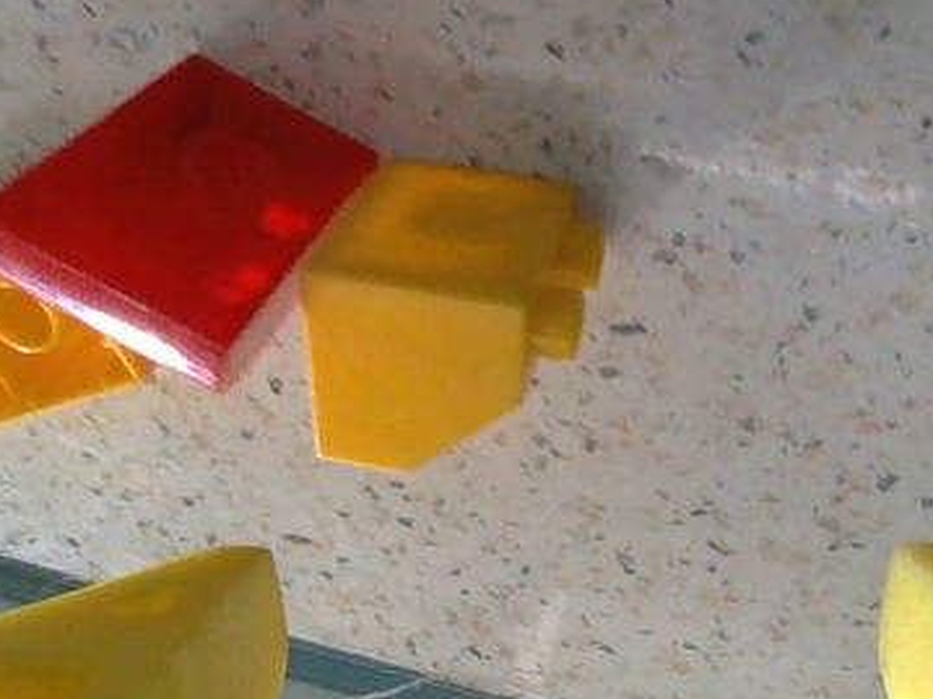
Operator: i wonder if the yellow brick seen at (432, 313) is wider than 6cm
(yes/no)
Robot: No
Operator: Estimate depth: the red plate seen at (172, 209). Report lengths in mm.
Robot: Roughly 124mm from the viewpoint.
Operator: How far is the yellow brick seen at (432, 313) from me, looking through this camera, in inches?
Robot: I'd estimate 4.8in.
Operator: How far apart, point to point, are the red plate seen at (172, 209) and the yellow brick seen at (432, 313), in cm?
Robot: Best guess: 3.4cm.
